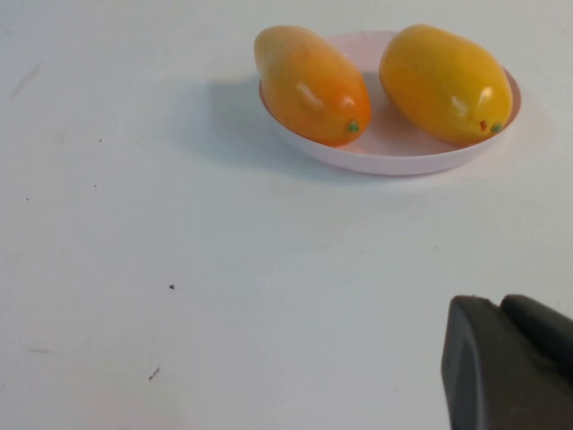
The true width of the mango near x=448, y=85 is 7 centimetres.
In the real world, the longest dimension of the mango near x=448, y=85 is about 10 centimetres.
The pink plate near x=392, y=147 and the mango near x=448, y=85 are 5 centimetres apart.
